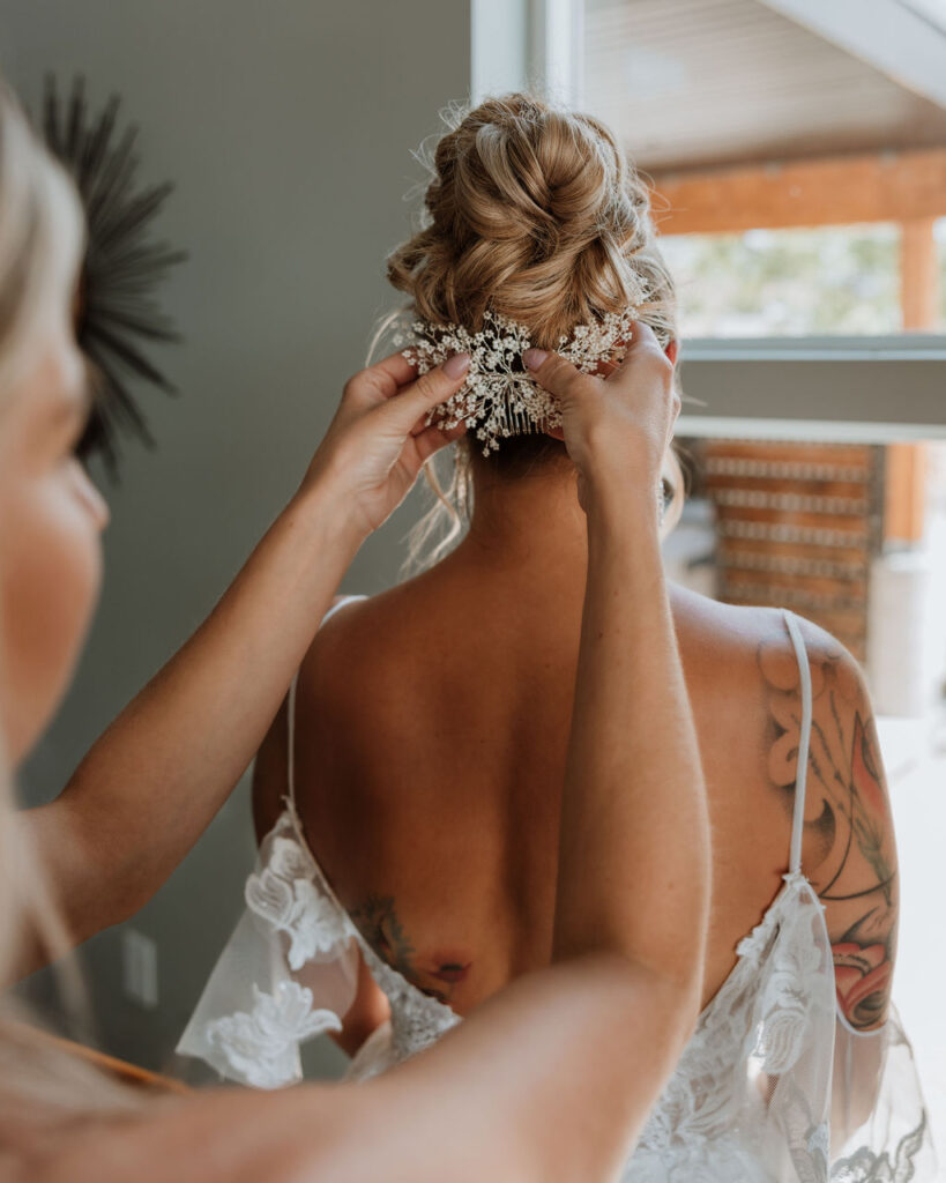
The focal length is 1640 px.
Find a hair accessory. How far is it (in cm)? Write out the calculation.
Location: (505, 372)
Edge pixels: (417, 372), (626, 350)
Size in the image = √((626 - 417)² + (372 - 350)²) = 210 px
Physical size ≈ 14.4 cm
Distance from the camera = focal length · physical size / size in the image = 1640 · 14.4 / 210 = 112.5 cm
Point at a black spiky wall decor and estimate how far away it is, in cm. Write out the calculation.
Location: (113, 265)
Edge pixels: (82, 81), (113, 475)
Size in the image = √((113 - 82)² + (475 - 81)²) = 395 px
Physical size ≈ 43.2 cm
Distance from the camera = focal length · physical size / size in the image = 1640 · 43.2 / 395 = 179.4 cm
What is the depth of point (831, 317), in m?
1.45
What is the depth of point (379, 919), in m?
1.23
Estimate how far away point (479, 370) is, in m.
1.13
